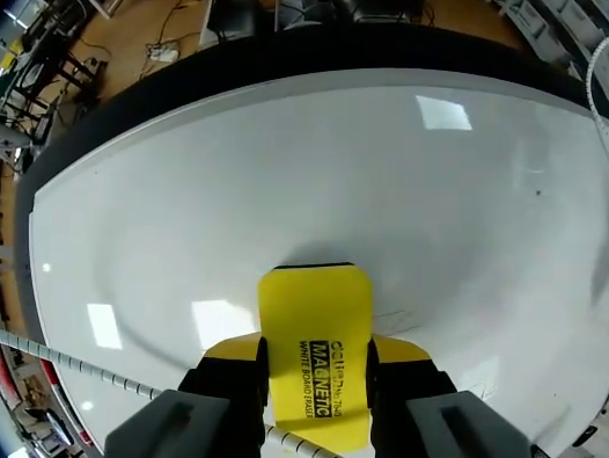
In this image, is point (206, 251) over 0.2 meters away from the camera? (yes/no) No.
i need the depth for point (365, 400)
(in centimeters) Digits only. 8.5
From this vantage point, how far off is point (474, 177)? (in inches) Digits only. 4.9
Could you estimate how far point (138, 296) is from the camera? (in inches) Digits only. 5.3
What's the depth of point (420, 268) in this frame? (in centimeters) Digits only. 12.4
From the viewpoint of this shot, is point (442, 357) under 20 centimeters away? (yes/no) Yes.
